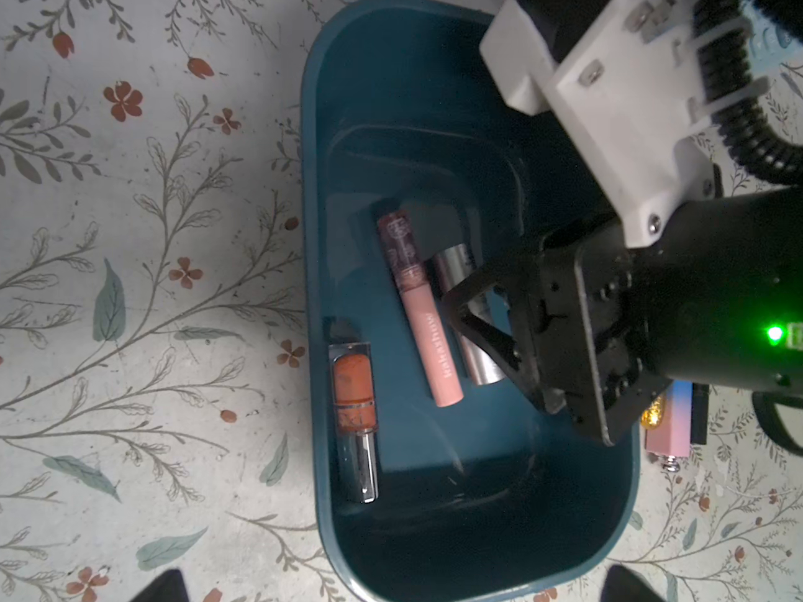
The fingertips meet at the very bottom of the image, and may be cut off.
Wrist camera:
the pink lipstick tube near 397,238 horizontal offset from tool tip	0.4 cm right
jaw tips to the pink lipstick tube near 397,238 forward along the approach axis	16.3 cm
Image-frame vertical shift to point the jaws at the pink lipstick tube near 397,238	Up
